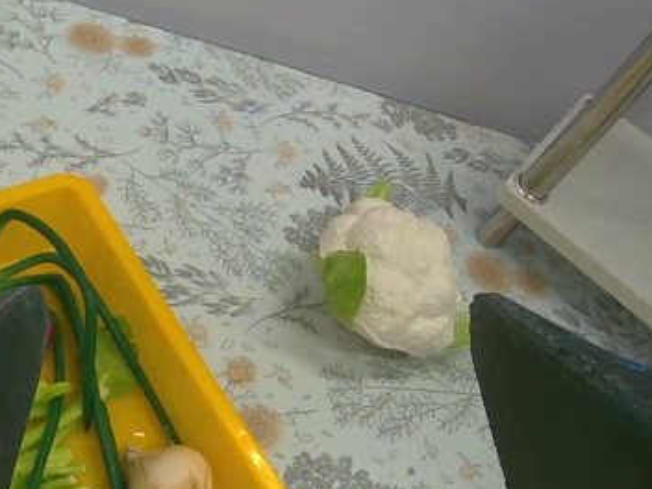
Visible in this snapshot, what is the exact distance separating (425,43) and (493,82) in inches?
3.20

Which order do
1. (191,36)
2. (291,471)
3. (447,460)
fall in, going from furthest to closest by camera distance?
(191,36), (447,460), (291,471)

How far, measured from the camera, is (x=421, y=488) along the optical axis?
47.4 centimetres

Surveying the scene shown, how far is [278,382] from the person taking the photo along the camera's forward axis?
0.48 m

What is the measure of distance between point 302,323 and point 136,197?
0.15 m

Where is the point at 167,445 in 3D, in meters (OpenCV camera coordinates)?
(-0.093, 0.118, 0.422)

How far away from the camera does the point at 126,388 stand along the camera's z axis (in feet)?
1.40

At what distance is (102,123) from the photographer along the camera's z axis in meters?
0.55

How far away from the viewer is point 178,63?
62.1cm

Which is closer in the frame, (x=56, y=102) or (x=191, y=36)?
(x=56, y=102)

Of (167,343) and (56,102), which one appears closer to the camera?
(167,343)

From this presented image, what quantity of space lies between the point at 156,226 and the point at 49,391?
15.7 cm

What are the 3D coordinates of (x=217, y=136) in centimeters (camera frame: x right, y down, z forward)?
(-8.9, -8.8, 58.7)

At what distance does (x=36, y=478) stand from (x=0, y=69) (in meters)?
0.33

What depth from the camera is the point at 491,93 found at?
0.71 meters

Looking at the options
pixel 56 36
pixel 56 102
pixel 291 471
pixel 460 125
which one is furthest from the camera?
pixel 460 125

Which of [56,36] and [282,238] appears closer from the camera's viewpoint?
[282,238]

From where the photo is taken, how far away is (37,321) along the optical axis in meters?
0.14

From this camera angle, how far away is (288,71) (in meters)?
0.67

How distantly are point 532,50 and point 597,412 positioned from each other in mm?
625

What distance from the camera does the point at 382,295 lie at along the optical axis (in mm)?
452

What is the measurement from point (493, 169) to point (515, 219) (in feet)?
0.33

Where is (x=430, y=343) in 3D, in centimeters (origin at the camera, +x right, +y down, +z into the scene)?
(6.7, 6.4, 47.9)
